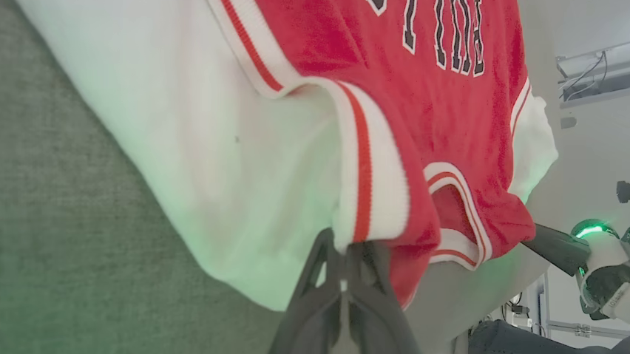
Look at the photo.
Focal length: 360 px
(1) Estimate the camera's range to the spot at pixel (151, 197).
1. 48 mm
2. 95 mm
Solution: 2
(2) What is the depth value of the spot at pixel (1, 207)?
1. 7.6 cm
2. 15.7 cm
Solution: 1
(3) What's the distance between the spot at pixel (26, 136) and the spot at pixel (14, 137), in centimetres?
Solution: 0.2 cm
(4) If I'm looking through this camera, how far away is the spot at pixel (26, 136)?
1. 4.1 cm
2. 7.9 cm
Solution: 2
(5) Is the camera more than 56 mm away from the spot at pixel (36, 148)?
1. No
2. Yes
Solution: 2
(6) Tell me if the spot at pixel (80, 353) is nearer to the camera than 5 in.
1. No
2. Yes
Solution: 2
